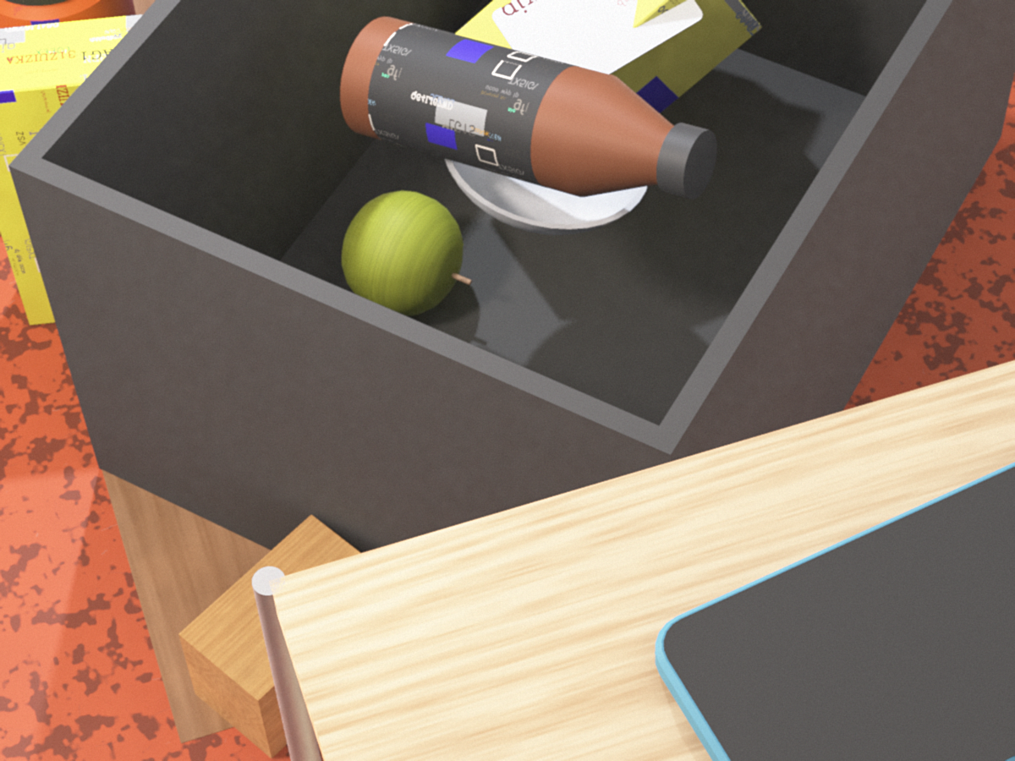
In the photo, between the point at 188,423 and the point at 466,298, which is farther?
the point at 466,298

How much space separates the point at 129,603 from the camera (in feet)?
3.55

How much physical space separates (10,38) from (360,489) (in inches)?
10.47

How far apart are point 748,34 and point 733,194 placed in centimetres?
9.4

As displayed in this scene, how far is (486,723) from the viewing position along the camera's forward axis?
57.9cm

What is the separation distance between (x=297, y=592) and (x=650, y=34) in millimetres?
558

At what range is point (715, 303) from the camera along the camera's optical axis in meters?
1.17

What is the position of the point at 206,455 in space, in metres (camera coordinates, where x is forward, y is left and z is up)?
(1.055, 0.135, -0.034)

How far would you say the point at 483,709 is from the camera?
1.906 feet

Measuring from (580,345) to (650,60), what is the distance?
144 mm

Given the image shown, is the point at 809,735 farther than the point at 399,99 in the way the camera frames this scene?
No

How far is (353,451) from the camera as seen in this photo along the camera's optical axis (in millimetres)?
980

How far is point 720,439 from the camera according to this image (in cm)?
92.0

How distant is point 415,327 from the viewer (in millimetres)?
894

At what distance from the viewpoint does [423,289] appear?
1134 mm

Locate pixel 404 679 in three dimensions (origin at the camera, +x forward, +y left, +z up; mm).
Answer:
(587, 26, -75)

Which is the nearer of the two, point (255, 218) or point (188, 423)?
point (188, 423)
